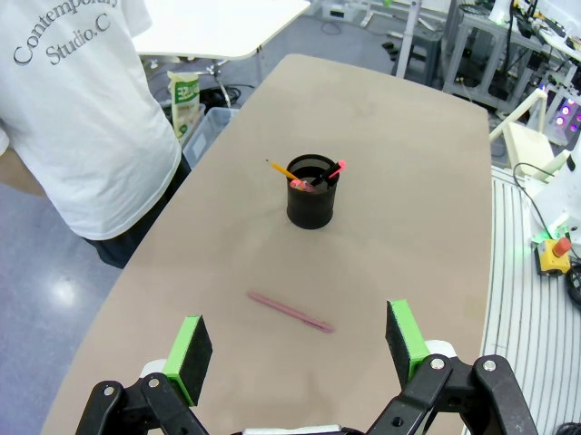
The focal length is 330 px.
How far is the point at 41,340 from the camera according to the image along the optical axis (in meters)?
1.30

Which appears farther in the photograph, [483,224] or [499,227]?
[499,227]

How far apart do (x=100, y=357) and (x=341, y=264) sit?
423mm

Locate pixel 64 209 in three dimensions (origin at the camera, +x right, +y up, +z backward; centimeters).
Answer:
(-49.3, 3.2, -59.2)

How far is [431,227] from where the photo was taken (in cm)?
56.7

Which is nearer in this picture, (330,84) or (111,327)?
(111,327)

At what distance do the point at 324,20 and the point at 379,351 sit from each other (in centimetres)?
359.5

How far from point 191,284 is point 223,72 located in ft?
7.86

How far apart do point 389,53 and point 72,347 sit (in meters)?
3.25

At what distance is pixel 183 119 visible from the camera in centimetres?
184.6

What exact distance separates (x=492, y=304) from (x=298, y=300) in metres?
0.45

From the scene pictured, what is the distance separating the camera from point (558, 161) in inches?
30.67

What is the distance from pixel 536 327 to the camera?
57.8 centimetres

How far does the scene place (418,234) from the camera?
55.8cm

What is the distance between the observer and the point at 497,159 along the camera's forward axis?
75.61 inches

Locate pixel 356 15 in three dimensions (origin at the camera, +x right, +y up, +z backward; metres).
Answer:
(0.706, 2.317, -3.098)

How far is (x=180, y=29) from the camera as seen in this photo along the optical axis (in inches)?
41.13

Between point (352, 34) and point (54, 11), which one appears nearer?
point (54, 11)

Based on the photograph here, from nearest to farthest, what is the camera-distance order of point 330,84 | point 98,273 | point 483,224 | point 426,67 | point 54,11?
1. point 54,11
2. point 483,224
3. point 330,84
4. point 98,273
5. point 426,67

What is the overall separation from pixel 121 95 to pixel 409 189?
589 mm

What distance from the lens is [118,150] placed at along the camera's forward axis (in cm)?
57.6

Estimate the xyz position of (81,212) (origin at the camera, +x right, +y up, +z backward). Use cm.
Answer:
(-44.7, 2.6, -59.8)

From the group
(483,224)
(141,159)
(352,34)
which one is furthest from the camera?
(352,34)
